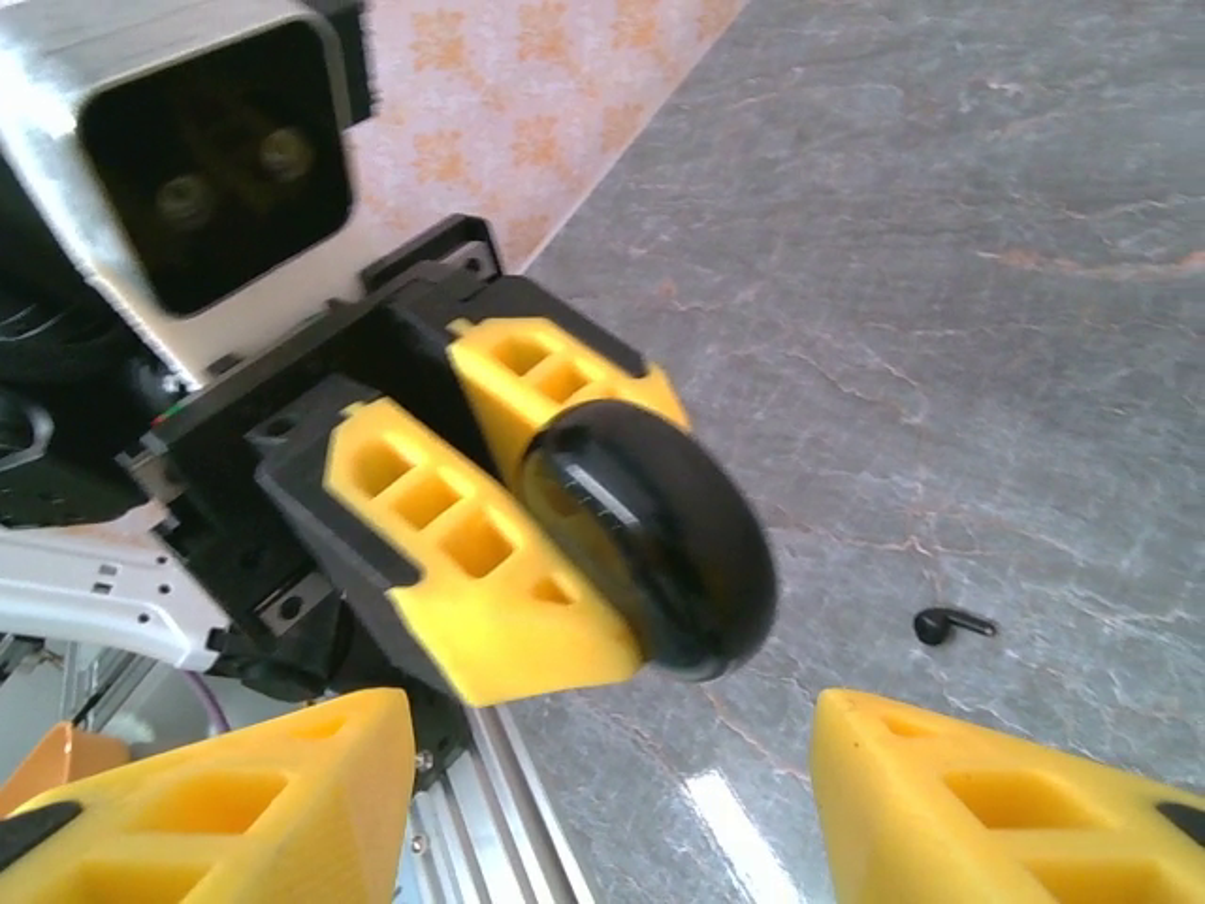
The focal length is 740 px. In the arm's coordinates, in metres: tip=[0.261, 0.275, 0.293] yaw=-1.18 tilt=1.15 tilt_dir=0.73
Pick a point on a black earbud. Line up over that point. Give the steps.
Black earbud: at (934, 622)
Going straight down, the gripper lands at: (1043, 853)
Gap right in the image ≈ -0.016 m
Gap up in the image ≈ 0.091 m
Image right, in the arm's axes = (cos(yaw), sin(yaw)) = (cos(-1.18), sin(-1.18)) = (0.381, -0.925)
Image up, in the arm's axes = (-sin(yaw), cos(yaw)) = (0.925, 0.381)
Move = gap right × image right + gap up × image up = -0.016 × (0.381, -0.925) + 0.091 × (0.925, 0.381) = (0.078, 0.049) m
Goal = tip + move = (0.261, 0.275) + (0.078, 0.049) = (0.339, 0.324) m
Length of the move = √(0.078² + 0.049²) = 0.092 m
Lined up already (within 0.02 m)? 0.092 ≥ 0.02, so no
